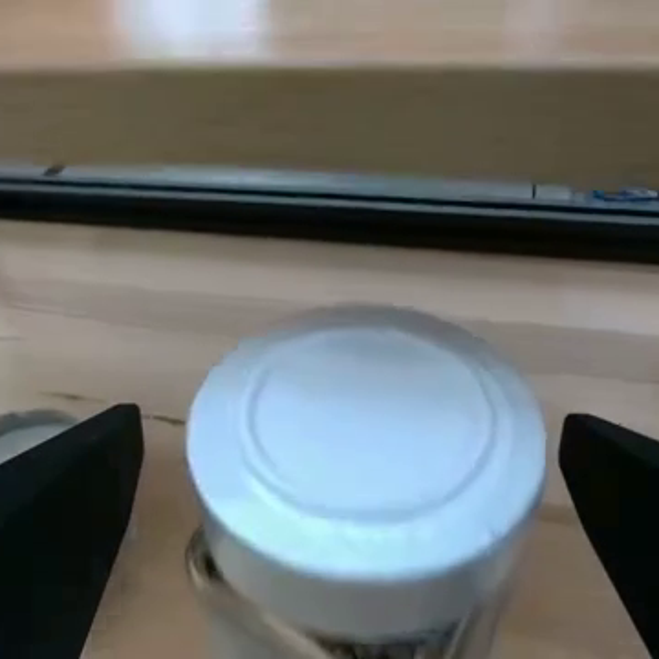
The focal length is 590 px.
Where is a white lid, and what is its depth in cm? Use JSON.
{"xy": [367, 427], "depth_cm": 7.4}
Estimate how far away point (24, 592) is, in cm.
6.9
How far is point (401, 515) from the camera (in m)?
0.063
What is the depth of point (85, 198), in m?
0.337
